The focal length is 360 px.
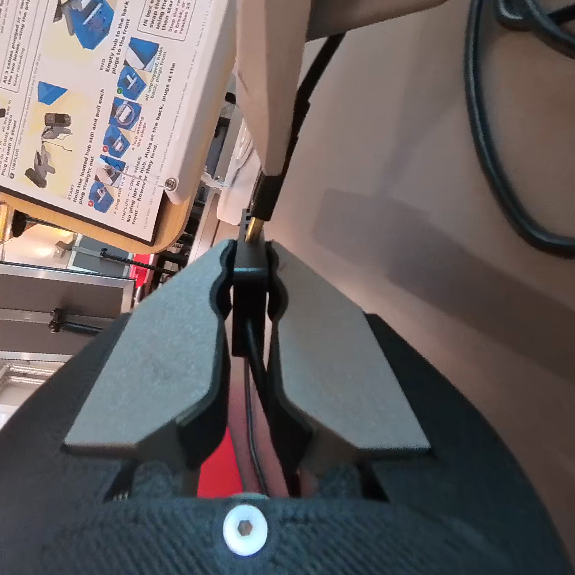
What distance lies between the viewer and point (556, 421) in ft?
0.346

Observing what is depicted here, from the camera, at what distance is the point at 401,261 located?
171mm

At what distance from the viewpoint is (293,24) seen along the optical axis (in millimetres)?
86

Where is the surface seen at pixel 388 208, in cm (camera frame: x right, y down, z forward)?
(4.9, -4.0, 18.7)

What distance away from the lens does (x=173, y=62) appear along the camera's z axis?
0.324m

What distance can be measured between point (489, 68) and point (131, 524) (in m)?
0.187

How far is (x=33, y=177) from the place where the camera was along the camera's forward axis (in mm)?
357

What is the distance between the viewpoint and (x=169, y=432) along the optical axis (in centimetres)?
6.5

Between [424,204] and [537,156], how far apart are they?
46 millimetres

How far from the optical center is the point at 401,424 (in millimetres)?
71

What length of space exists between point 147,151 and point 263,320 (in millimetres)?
294

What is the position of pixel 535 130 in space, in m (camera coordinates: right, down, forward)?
(0.081, -0.052, 0.128)

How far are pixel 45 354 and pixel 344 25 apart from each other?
95.5cm

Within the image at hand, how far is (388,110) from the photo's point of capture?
0.679 feet

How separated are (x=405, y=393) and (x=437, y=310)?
0.255ft

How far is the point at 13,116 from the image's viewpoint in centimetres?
35.4

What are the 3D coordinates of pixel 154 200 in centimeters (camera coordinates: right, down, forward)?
(-13.0, -8.4, 33.5)

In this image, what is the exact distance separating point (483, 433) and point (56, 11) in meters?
0.484
